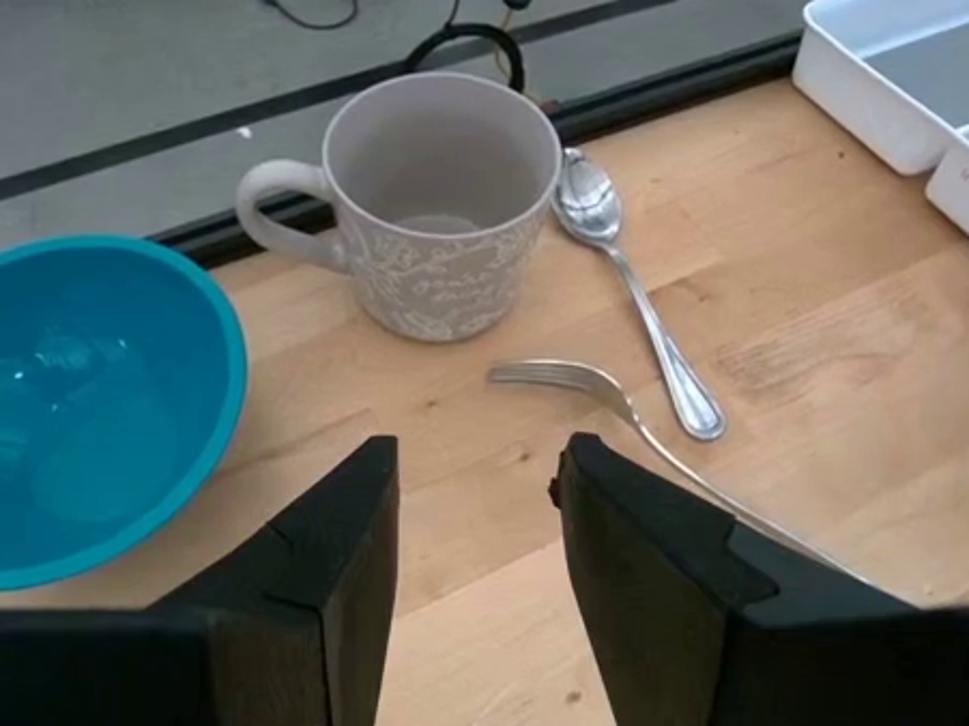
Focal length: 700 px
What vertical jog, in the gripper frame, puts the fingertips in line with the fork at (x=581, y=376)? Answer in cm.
The TCP, moving up or down in the gripper's frame to center on the fork at (x=581, y=376), needs to go 7.2 centimeters down.
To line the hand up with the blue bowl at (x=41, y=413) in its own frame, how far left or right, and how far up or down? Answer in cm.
In the gripper frame, pointing the fingers straight at the blue bowl at (x=41, y=413) calls for a shift of 17.9 centimeters left and 7.9 centimeters down.
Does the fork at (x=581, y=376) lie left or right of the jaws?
I'd say right.
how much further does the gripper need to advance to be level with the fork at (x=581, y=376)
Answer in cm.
Approximately 22.1 centimeters.
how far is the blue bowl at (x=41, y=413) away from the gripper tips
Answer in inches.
The fingertips are 10.7 inches from the blue bowl at (x=41, y=413).
